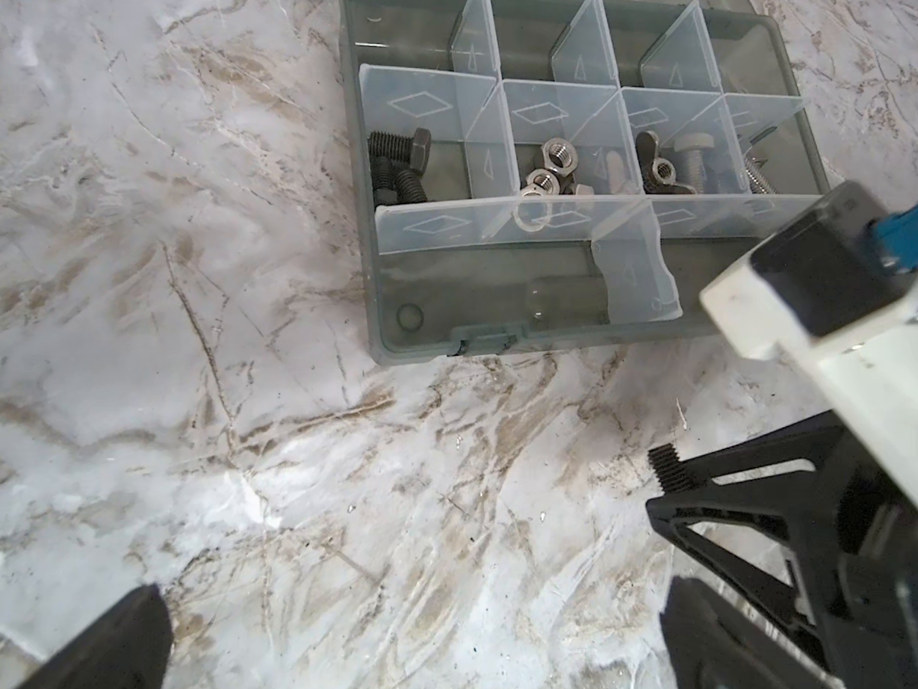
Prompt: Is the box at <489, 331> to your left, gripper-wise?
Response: no

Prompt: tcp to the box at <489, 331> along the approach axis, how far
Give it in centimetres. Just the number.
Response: 14.4

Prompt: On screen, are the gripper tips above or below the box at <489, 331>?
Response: below

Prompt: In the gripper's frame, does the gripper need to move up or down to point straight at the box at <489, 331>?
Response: down

